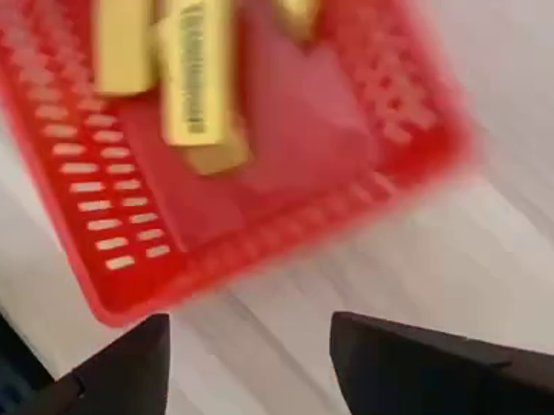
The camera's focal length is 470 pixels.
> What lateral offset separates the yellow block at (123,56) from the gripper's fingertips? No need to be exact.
44 millimeters left
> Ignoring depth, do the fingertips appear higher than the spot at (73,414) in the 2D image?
yes
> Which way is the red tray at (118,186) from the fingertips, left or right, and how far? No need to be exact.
46 millimeters left
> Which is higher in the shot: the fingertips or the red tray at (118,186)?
the red tray at (118,186)
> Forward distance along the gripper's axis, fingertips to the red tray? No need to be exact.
about 76 millimeters
